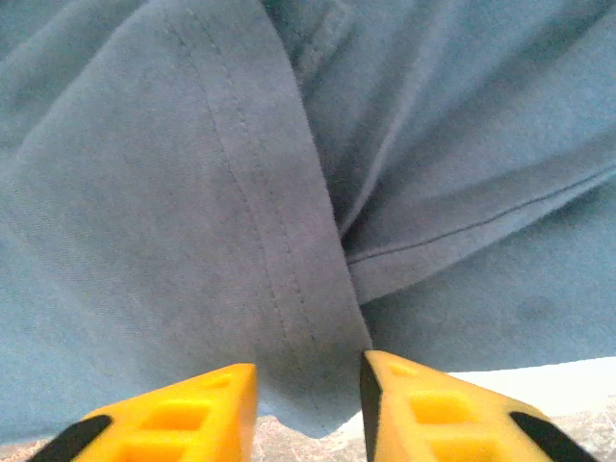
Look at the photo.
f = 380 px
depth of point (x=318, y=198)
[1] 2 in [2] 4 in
2
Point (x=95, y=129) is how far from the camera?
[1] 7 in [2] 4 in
2
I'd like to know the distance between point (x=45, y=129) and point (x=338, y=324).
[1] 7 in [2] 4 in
2
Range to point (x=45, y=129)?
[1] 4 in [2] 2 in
1
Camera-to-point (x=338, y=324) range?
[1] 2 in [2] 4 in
2
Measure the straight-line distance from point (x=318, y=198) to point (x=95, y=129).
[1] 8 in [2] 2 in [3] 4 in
2
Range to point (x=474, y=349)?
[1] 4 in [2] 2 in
1
